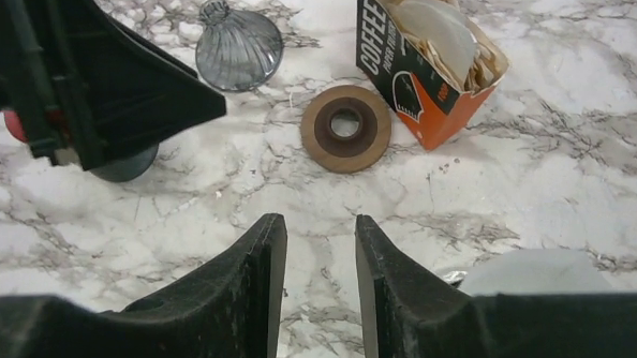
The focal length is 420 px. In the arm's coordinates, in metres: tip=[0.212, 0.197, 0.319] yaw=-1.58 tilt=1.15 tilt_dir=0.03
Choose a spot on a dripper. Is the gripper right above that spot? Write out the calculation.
Dripper: at (238, 48)
Going straight down, the gripper lands at: (360, 268)
Error right in the image ≈ -0.138 m
Error up in the image ≈ 0.264 m
Image right, in the arm's axes = (cos(yaw), sin(yaw)) = (cos(-1.58), sin(-1.58)) = (-0.009, -1.000)
Image up, in the arm's axes = (-sin(yaw), cos(yaw)) = (1.000, -0.009)
Move = error right * image right + error up * image up = -0.138 * (-0.009, -1.000) + 0.264 * (1.000, -0.009) = (0.265, 0.136) m
Target = tip + move = (0.212, 0.197) + (0.265, 0.136) = (0.477, 0.333) m
Length of the move = sqrt(0.265^2 + 0.136^2) = 0.298 m
Lined up (within 0.02 m)? 0.298 >= 0.02, so no
